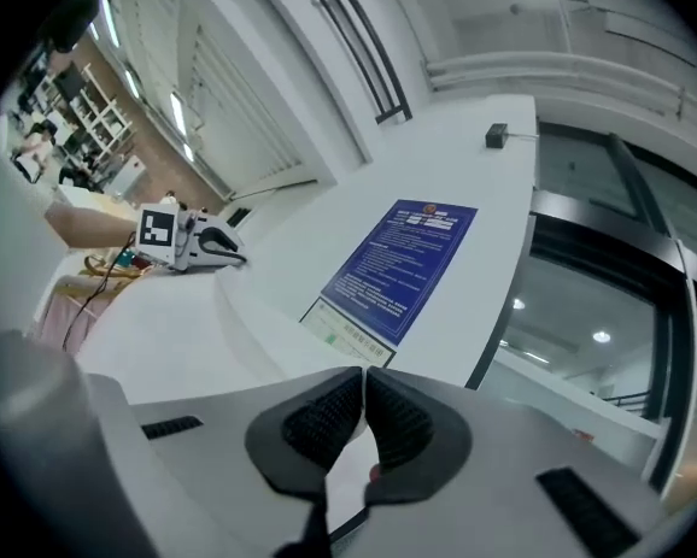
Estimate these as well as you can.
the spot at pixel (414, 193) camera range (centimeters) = 63.7
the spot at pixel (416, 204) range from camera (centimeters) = 59.0
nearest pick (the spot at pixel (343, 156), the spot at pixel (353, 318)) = spot at pixel (353, 318)
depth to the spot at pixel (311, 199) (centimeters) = 120.1
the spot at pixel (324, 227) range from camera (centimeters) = 82.9
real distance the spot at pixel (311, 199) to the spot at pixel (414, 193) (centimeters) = 79.0
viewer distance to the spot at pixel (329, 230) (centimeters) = 77.8
